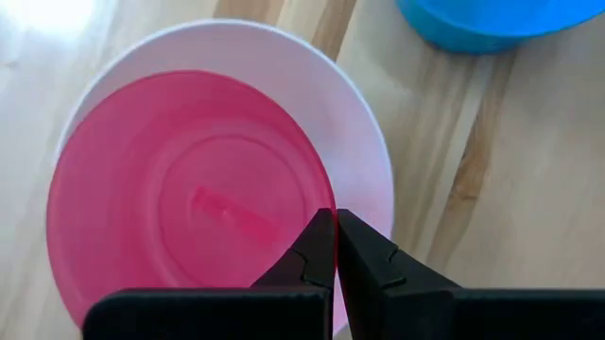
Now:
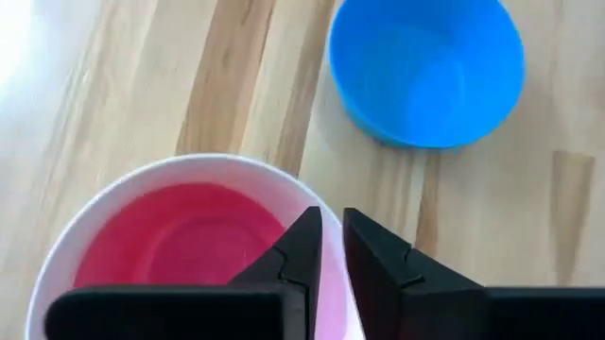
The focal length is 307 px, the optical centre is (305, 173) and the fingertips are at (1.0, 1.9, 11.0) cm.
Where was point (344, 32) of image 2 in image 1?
out of view
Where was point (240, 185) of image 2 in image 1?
[261, 73]
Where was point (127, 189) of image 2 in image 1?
[135, 67]
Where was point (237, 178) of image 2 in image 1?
[258, 61]
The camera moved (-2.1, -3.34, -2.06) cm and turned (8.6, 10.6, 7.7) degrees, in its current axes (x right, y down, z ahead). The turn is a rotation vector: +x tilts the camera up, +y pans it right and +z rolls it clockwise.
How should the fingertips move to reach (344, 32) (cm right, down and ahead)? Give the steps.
In image 1: out of view, so can't triangulate
Estimated depth ~ 20.5 cm
Right of the camera = (x - centre x) * depth / focal length = (344 - 305) * 20.5 / 307 = 2.6 cm
Down from the camera = (y - centre y) * depth / focal length = (32 - 173) * 20.5 / 307 = -9.4 cm
From the fingertips = (right, down, depth) - fingertips = (2.6, -9.4, 20.5) - (1.0, 1.9, 11.0) = (1.6, -11.3, 9.5) cm
Between the fingers? no
